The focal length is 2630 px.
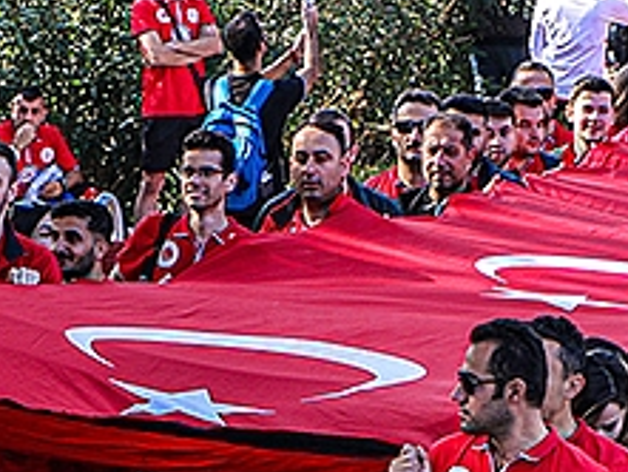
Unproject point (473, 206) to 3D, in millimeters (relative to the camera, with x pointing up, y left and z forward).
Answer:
(133, -707, 11663)

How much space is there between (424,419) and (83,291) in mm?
1958

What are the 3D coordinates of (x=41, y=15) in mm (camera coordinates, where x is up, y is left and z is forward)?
(1416, 1754, 16978)

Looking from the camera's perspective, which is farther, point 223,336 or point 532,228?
point 532,228

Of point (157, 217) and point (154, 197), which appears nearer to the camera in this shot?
point (157, 217)

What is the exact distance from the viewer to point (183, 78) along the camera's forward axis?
15.9 m

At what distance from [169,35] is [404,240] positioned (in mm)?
5105

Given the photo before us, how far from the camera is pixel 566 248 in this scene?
36.5ft

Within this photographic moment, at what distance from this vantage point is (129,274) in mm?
10424

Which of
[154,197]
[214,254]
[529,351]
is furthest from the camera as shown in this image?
[154,197]

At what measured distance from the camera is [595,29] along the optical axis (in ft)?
56.7

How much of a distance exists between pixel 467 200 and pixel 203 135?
1529 millimetres

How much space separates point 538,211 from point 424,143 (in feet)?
2.11

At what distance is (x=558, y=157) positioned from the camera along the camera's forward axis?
14.0 meters

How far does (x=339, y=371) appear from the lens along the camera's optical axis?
330 inches

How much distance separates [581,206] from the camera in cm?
1215

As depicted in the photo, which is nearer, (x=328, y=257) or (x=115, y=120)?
(x=328, y=257)

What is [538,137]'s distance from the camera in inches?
548

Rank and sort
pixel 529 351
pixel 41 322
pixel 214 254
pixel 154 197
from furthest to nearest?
pixel 154 197
pixel 214 254
pixel 41 322
pixel 529 351

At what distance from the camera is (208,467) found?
25.5 ft

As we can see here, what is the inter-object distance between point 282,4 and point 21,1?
2275 millimetres

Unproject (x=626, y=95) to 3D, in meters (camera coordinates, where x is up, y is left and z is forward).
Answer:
(0.76, -1.70, 14.24)

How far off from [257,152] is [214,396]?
6294 millimetres
